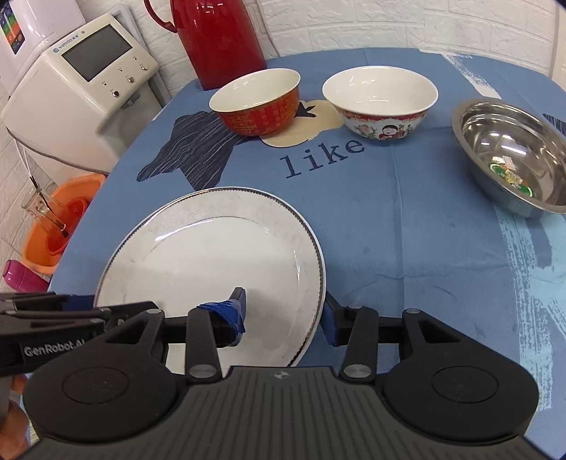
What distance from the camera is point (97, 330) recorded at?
10.8 centimetres

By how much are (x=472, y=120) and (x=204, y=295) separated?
0.264m

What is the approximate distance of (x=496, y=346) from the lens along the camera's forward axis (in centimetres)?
11.6

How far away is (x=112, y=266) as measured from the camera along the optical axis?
0.157 m

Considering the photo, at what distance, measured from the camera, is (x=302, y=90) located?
0.342 meters

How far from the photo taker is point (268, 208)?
0.168 metres

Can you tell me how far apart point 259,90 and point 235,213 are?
20.6 cm

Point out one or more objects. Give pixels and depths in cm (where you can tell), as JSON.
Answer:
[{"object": "orange basin", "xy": [36, 248]}, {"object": "red thermos", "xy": [219, 39], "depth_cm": 35.5}, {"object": "white appliance", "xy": [81, 84], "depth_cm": 32.1}, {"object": "steel bowl", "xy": [513, 155]}, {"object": "large white plate", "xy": [219, 257], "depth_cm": 16.7}, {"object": "white patterned bowl", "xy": [382, 103], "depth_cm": 24.9}]

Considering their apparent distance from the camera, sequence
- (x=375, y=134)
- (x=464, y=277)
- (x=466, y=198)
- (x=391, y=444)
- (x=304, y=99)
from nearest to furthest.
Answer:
(x=391, y=444) → (x=464, y=277) → (x=466, y=198) → (x=375, y=134) → (x=304, y=99)

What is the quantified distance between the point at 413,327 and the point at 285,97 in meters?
0.238

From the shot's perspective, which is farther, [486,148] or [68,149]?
[68,149]

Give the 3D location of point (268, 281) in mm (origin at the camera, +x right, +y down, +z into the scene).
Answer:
(-9, 29, 150)

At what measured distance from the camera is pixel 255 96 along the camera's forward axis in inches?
12.01

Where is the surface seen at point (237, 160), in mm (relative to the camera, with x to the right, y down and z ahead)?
(-50, -76, 277)

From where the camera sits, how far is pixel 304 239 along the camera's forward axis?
0.490ft

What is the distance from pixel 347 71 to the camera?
0.243 meters

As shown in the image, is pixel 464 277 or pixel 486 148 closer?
pixel 464 277

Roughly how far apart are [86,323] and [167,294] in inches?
2.40
